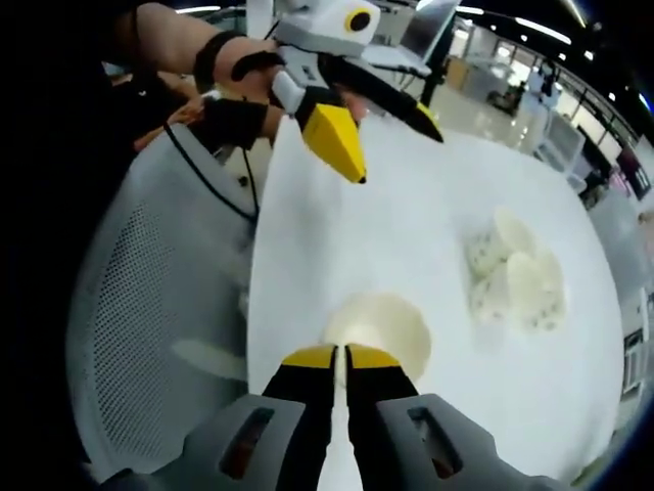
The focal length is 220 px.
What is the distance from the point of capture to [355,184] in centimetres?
32.2

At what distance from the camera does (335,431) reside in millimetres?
159

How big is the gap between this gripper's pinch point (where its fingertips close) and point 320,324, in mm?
97

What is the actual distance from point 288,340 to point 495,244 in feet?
0.836

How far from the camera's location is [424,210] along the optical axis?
0.308 meters

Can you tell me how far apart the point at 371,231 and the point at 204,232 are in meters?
0.203

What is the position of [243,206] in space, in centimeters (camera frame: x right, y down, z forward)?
(-12.5, -5.7, 26.6)

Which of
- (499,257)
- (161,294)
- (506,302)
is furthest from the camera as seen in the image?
(499,257)

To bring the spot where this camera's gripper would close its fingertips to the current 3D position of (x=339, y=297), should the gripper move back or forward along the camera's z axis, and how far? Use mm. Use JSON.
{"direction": "forward", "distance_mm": 106}

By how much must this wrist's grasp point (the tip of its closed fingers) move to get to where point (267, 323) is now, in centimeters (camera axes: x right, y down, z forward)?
(-8.6, 2.4, 8.5)

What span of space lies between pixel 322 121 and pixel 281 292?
183mm

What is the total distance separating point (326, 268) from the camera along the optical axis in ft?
0.819

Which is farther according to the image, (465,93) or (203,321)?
(465,93)

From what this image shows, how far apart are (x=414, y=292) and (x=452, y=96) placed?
4.469 meters

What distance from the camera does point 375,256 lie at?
10.32 inches

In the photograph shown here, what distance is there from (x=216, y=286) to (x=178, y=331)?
70 mm

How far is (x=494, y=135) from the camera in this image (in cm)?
231.6

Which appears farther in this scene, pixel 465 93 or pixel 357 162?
pixel 465 93

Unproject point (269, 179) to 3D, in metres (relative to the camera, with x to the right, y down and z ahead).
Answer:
(-0.108, -0.109, 0.318)

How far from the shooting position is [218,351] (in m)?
0.192

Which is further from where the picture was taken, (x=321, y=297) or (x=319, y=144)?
(x=321, y=297)

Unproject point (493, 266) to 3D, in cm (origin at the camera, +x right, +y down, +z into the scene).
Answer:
(19.1, 2.2, 21.8)

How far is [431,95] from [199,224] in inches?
27.08

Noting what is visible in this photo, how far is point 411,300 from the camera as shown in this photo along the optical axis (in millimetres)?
236

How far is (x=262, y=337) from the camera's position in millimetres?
204

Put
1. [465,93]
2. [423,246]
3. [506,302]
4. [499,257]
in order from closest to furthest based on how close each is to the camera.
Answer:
[506,302] < [499,257] < [423,246] < [465,93]

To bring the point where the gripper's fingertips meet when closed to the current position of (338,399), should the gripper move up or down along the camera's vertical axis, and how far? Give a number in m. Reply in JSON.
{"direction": "down", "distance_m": 0.093}
